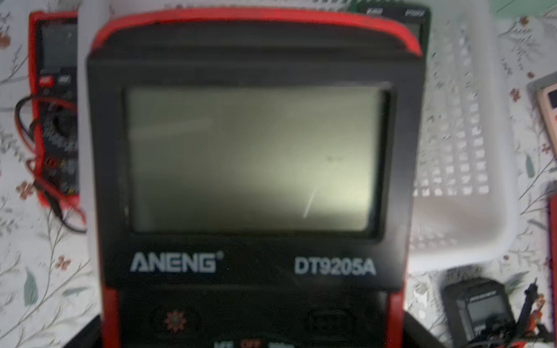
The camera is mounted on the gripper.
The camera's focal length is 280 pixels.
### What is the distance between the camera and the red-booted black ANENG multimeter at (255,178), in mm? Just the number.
61

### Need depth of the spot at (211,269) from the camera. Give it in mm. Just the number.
62

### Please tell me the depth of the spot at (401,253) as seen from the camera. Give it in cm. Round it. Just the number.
7

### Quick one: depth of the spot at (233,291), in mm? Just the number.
64

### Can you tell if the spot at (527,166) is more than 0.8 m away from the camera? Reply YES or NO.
NO.

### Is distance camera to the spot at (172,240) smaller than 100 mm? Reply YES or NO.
YES.

